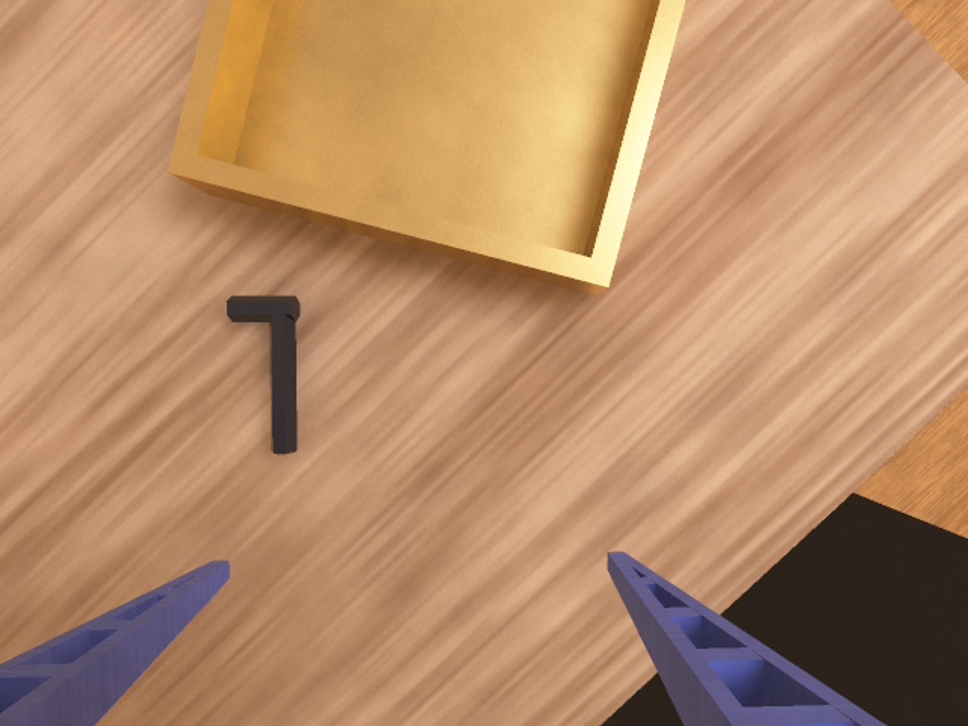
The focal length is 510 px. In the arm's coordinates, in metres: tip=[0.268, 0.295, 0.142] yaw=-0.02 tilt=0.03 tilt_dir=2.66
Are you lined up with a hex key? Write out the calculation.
Hex key: at (280, 357)
Going straight down, the gripper lands at: (442, 495)
Error right in the image: about -0.057 m
Error up in the image: about 0.054 m
Image right, in the arm's axes = (cos(yaw), sin(yaw)) = (cos(-0.02), sin(-0.02)) = (1.000, -0.020)
Image up, in the arm's axes = (-sin(yaw), cos(yaw)) = (0.020, 1.000)
Move = error right * image right + error up * image up = -0.057 * (1.000, -0.020) + 0.054 * (0.020, 1.000) = (-0.056, 0.055) m
New position = tip + move = (0.268, 0.295) + (-0.056, 0.055) = (0.212, 0.350) m
Distance to move = sqrt((-0.056)^2 + 0.055^2) = 0.078 m
Lined up (within 0.02 m)? 0.078 >= 0.02, so no
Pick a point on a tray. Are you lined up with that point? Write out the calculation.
Tray: at (434, 121)
Going straight down, the gripper lands at: (442, 495)
Error right in the image: about 0.001 m
Error up in the image: about 0.140 m
Image right, in the arm's axes = (cos(yaw), sin(yaw)) = (cos(-0.02), sin(-0.02)) = (1.000, -0.020)
Image up, in the arm's axes = (-sin(yaw), cos(yaw)) = (0.020, 1.000)
Move = error right * image right + error up * image up = 0.001 * (1.000, -0.020) + 0.140 * (0.020, 1.000) = (0.004, 0.140) m
New position = tip + move = (0.268, 0.295) + (0.004, 0.140) = (0.272, 0.435) m
Distance to move = sqrt(0.004^2 + 0.140^2) = 0.140 m
Lined up (within 0.02 m)? 0.140 >= 0.02, so no
